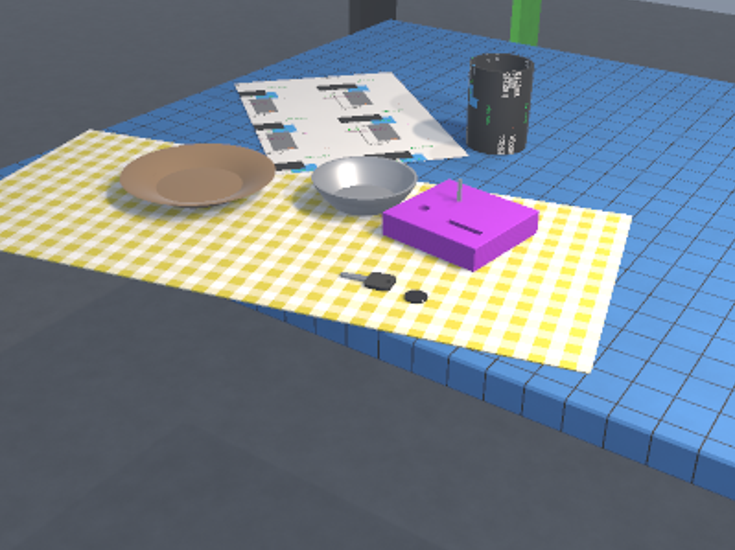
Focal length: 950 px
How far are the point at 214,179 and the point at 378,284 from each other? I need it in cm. 25.8
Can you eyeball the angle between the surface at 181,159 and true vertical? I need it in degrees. 67
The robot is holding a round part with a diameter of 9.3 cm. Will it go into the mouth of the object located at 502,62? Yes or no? No
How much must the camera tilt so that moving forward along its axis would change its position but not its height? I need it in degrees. 30
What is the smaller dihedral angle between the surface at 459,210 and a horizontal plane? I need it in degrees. 0
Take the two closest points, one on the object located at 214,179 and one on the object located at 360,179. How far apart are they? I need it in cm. 3.9
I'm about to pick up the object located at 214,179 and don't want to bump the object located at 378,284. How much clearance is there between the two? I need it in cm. 14.6
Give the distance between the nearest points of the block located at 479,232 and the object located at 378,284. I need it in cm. 5.3
